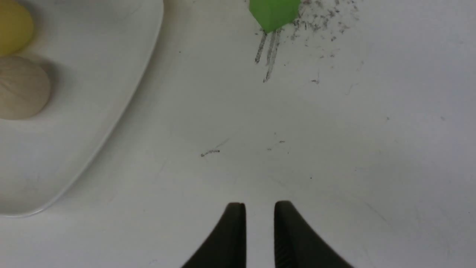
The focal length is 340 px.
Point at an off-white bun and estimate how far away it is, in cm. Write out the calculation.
Position in the image: (25, 86)
Edges: (25, 58), (25, 118)
Apparent size = 118 - 58 = 60 px
Actual size ~ 4.7 cm
Distance = focal length * actual size / apparent size = 340 * 4.7 / 60 = 26.6 cm
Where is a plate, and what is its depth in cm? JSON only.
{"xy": [93, 44], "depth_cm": 31.1}
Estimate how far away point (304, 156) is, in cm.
28.6
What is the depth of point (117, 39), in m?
0.314
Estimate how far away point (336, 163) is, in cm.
28.5
